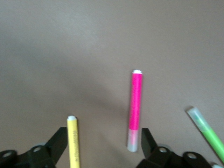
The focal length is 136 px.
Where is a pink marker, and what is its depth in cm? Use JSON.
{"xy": [134, 109], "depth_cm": 21.8}
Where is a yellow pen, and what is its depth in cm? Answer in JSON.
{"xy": [73, 140], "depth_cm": 23.2}
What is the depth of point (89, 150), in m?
0.239
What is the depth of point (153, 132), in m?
0.222
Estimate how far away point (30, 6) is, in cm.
26.5
